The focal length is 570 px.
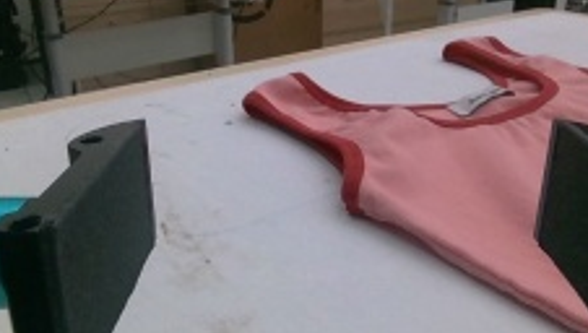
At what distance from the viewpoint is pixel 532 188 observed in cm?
28.2

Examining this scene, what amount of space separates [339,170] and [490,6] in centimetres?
233.6

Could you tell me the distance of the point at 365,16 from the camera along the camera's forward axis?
2.729 metres

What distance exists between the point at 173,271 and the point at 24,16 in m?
2.391

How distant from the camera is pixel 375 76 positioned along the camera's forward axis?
45.8 centimetres

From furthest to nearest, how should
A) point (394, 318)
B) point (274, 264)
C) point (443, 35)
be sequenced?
1. point (443, 35)
2. point (274, 264)
3. point (394, 318)

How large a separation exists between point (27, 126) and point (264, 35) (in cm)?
211.1

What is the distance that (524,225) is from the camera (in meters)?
0.250

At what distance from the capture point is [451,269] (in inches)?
8.83

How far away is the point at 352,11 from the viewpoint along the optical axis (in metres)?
2.675

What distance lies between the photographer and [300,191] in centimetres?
28.3

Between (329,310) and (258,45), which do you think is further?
(258,45)

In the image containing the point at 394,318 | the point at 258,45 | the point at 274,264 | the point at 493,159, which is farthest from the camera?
the point at 258,45

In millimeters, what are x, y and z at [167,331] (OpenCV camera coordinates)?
(-43, 56, 194)

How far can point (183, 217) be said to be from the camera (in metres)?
0.262

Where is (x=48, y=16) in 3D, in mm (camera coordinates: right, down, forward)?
(-710, -433, 1619)

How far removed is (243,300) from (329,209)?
74 mm

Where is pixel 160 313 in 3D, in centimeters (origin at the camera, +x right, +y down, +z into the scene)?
(-4.8, 5.2, 20.3)

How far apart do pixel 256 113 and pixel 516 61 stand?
0.225 m

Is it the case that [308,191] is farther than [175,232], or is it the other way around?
[308,191]

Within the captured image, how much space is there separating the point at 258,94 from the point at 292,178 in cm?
9.3

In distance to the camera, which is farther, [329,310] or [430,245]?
[430,245]

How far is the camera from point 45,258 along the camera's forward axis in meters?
0.069
